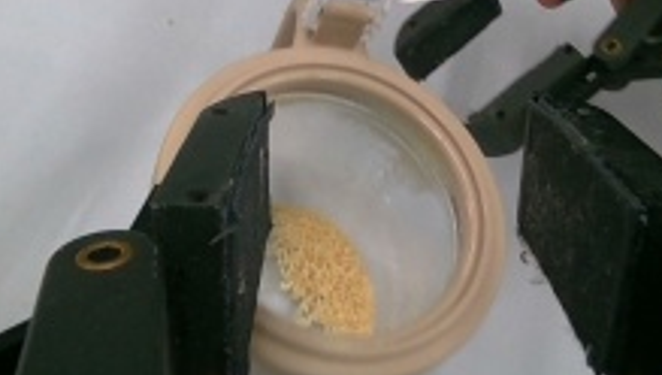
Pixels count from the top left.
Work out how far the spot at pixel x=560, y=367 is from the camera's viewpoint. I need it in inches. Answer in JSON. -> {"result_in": 9.7}
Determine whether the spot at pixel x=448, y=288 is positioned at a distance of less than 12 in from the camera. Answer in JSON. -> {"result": true}
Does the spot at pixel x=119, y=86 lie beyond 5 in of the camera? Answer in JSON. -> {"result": true}
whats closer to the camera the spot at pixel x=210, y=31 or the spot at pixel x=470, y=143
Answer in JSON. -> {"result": "spot at pixel x=470, y=143"}
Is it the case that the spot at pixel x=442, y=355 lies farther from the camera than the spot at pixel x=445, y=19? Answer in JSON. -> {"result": false}
